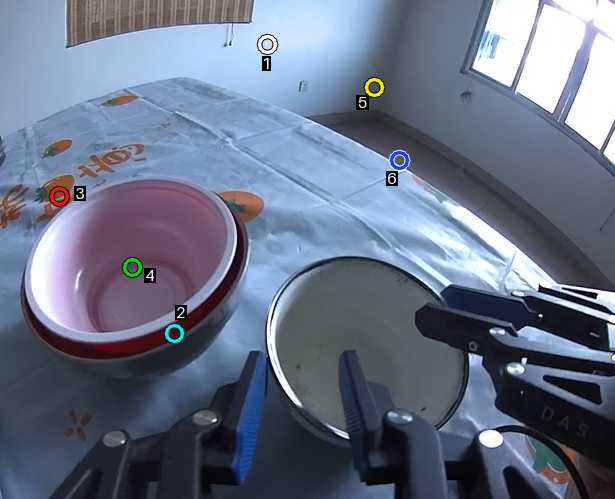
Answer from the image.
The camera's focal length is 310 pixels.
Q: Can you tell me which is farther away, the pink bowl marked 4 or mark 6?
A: Mark 6.
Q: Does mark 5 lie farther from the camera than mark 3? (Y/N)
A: Y.
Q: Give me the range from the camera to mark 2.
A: Roughly 10.5 centimetres.
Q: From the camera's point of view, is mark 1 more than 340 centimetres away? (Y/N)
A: N.
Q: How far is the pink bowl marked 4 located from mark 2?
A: Roughly 10.0 centimetres.
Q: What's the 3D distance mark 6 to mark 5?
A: Roughly 103.8 centimetres.
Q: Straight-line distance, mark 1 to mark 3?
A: Roughly 211.1 centimetres.
